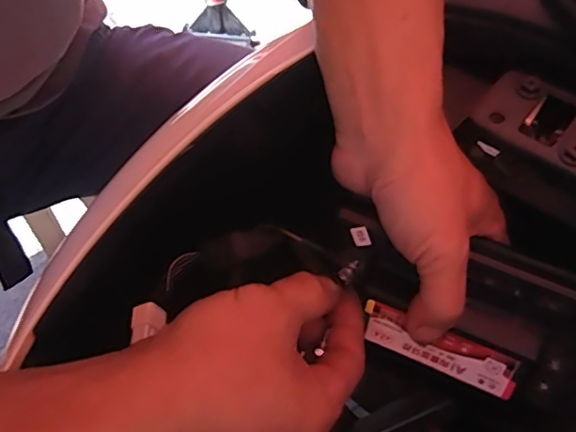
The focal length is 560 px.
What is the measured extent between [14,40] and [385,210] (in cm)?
25.5

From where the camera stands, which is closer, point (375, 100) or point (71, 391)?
point (71, 391)

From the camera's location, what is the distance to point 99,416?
205 millimetres

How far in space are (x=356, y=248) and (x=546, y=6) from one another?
0.532 ft

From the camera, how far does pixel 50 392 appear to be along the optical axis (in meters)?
0.205

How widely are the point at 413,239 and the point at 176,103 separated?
28.5 cm

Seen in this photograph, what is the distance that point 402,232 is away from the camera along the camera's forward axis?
259mm

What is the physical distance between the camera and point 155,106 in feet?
1.519

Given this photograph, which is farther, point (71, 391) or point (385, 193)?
point (385, 193)

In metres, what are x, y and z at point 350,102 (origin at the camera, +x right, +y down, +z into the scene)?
(0.029, -0.053, 0.257)

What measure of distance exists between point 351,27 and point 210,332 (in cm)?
14.4

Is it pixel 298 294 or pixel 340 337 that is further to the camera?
pixel 340 337

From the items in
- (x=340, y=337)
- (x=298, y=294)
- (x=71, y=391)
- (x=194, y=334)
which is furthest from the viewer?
(x=340, y=337)

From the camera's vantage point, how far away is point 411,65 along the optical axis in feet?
0.790

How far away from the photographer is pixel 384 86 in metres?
0.244

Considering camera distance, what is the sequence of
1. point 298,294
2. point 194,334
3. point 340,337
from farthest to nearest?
point 340,337 → point 298,294 → point 194,334

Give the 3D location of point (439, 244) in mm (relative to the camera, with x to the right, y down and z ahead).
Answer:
(69, 13, 250)

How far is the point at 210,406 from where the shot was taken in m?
0.222

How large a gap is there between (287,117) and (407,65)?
0.451 feet

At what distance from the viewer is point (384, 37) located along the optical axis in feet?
0.783

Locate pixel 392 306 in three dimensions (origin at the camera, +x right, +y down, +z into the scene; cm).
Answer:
(5.6, 4.8, 29.3)

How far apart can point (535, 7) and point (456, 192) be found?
0.379 ft

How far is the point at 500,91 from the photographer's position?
0.908 ft
